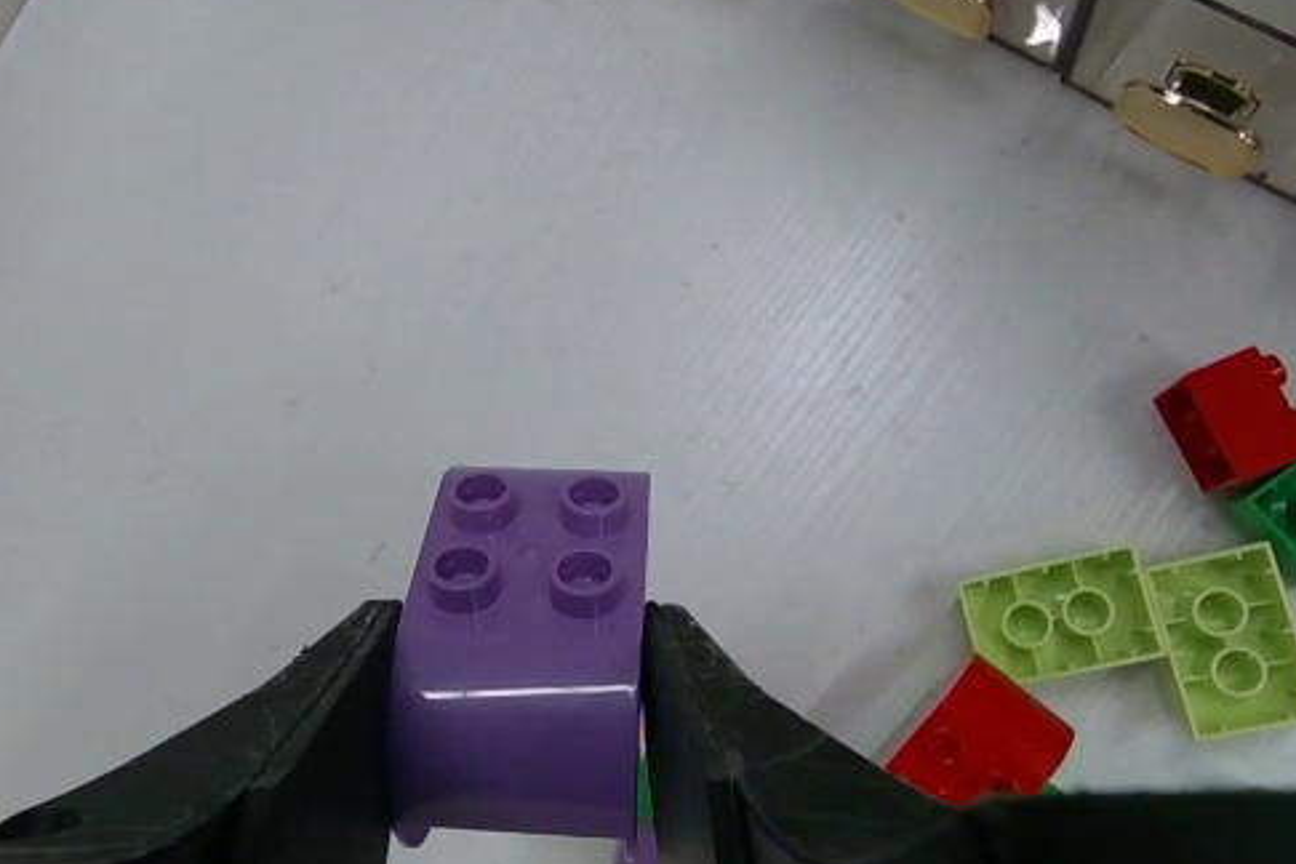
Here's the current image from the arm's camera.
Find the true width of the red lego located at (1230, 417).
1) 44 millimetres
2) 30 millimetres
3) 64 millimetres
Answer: 2
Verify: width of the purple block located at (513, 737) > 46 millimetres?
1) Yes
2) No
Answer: 2
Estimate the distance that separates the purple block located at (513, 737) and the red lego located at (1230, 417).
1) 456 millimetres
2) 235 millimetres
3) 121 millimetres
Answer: 2
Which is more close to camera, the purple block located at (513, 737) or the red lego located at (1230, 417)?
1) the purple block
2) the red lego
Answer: 1
